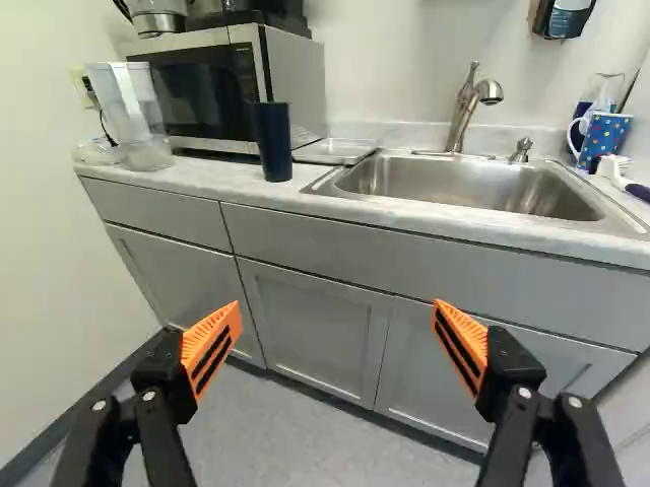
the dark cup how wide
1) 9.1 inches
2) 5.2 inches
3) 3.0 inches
3
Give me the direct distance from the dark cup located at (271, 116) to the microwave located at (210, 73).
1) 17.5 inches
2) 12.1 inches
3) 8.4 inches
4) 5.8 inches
2
